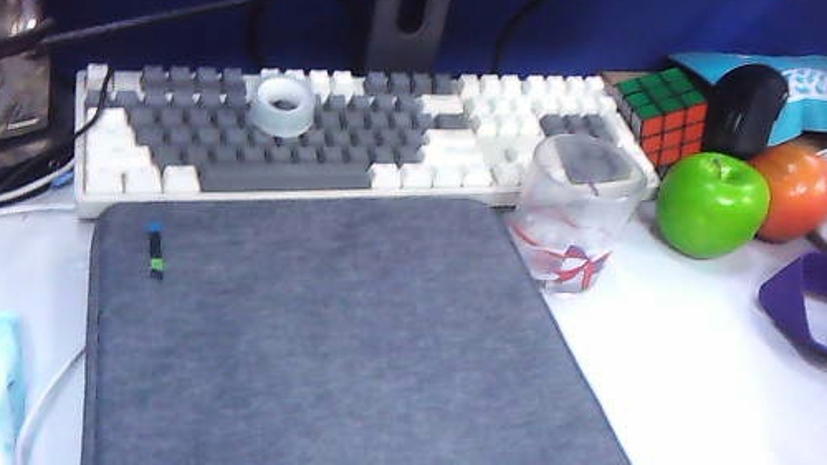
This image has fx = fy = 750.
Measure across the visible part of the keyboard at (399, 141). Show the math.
True size: about 42.8 cm
Edges: (78, 141), (635, 141)
Apparent size = 635 - 78 = 557 px
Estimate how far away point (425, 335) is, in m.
0.445
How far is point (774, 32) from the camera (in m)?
0.796
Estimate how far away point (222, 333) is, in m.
0.417
